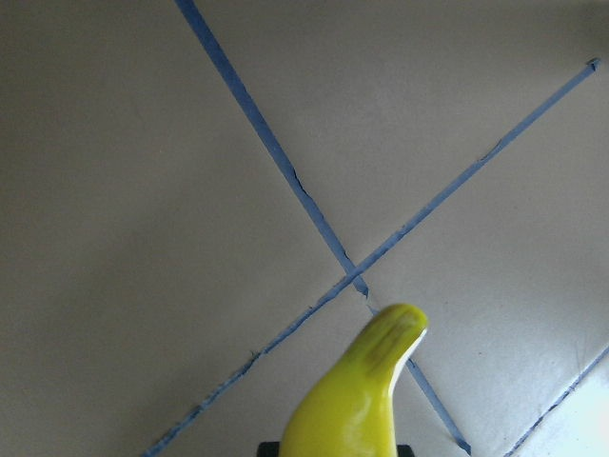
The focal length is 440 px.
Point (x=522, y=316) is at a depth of 52.0 cm.
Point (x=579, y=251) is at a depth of 53.4 cm.
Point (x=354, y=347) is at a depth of 20.8 cm.
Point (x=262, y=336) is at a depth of 37.1 cm.
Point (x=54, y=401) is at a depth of 31.1 cm.
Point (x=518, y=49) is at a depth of 40.4 cm.
